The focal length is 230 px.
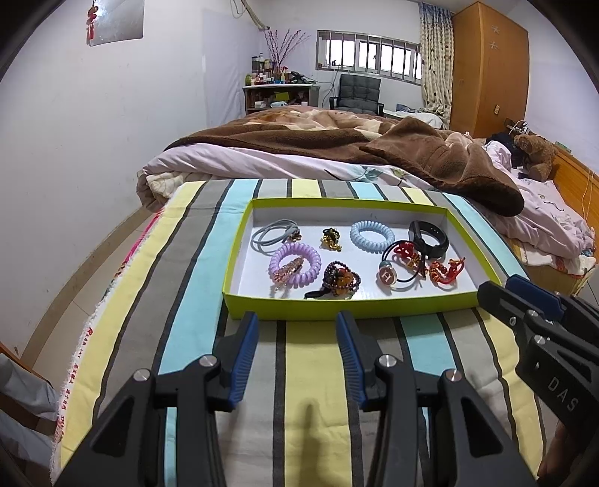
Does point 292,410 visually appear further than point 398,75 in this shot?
No

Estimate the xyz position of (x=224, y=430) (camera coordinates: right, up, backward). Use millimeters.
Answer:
(-49, -118, -119)

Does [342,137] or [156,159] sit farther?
[342,137]

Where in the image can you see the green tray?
[349, 305]

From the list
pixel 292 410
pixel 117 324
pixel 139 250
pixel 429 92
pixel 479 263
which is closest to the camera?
pixel 292 410

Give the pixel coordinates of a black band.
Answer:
[431, 235]

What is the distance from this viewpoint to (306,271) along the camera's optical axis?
0.231m

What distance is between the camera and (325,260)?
242 mm

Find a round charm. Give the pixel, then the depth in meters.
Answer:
[386, 277], 0.215 meters

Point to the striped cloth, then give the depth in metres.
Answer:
(318, 374), 0.156 metres

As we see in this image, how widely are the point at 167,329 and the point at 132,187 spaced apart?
4.322 ft

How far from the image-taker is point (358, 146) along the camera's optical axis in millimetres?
632

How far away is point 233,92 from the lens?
1.757m

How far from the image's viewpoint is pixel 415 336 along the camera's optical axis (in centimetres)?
17.5

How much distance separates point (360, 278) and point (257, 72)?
2701mm

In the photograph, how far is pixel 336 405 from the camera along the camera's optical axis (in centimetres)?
13.7

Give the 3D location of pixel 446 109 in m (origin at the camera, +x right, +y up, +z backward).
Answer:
(1.557, 1.534, -1.639)

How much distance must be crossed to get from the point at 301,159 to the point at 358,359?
1.819 feet

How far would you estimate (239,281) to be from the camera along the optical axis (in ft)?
0.711

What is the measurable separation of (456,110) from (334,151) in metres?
2.011

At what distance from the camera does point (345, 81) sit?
1.881m
